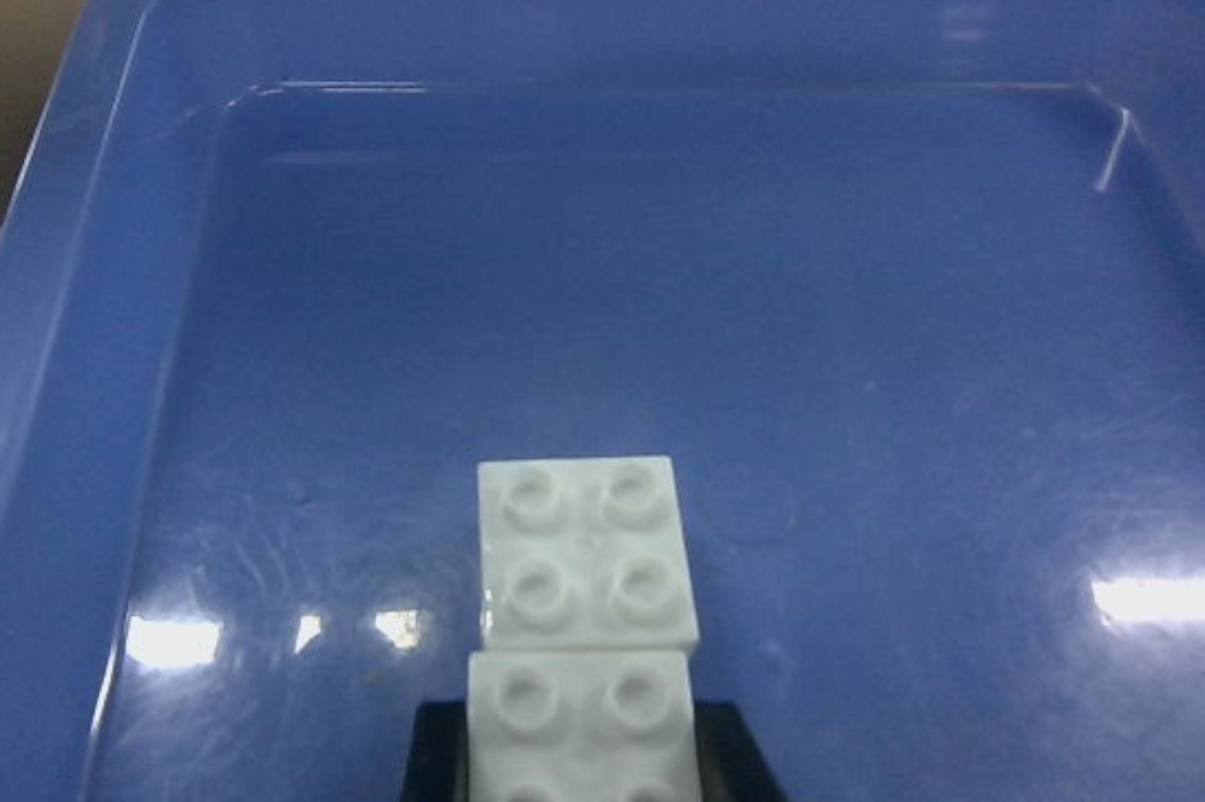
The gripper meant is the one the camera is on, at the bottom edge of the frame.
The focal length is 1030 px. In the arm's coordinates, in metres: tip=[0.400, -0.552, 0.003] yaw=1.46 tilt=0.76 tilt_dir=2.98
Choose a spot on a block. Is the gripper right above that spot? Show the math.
Block: at (582, 537)
Where the gripper would land: (577, 765)
Gap right in the image ≈ 0.001 m
Gap up in the image ≈ 0.029 m
Image right, in the arm's axes = (cos(yaw), sin(yaw)) = (cos(1.46), sin(1.46)) = (0.111, 0.994)
Image up, in the arm's axes = (-sin(yaw), cos(yaw)) = (-0.994, 0.111)
Move = gap right * image right + gap up * image up = 0.001 * (0.111, 0.994) + 0.029 * (-0.994, 0.111) = (-0.029, 0.004) m
New position = tip + move = (0.400, -0.552) + (-0.029, 0.004) = (0.371, -0.548) m
Distance to move = sqrt((-0.029)^2 + 0.004^2) = 0.029 m
Lined up (within 0.02 m)? 0.029 >= 0.02, so no
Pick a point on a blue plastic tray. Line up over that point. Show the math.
Blue plastic tray: at (819, 213)
Where the gripper would land: (577, 765)
Gap right in the image ≈ 0.061 m
Gap up in the image ≈ 0.119 m
Image right, in the arm's axes = (cos(yaw), sin(yaw)) = (cos(1.46), sin(1.46)) = (0.111, 0.994)
Image up, in the arm's axes = (-sin(yaw), cos(yaw)) = (-0.994, 0.111)
Move = gap right * image right + gap up * image up = 0.061 * (0.111, 0.994) + 0.119 * (-0.994, 0.111) = (-0.112, 0.074) m
New position = tip + move = (0.400, -0.552) + (-0.112, 0.074) = (0.288, -0.478) m
Distance to move = sqrt((-0.112)^2 + 0.074^2) = 0.134 m
Lined up before moving (within 0.02 m)? 0.134 >= 0.02, so no
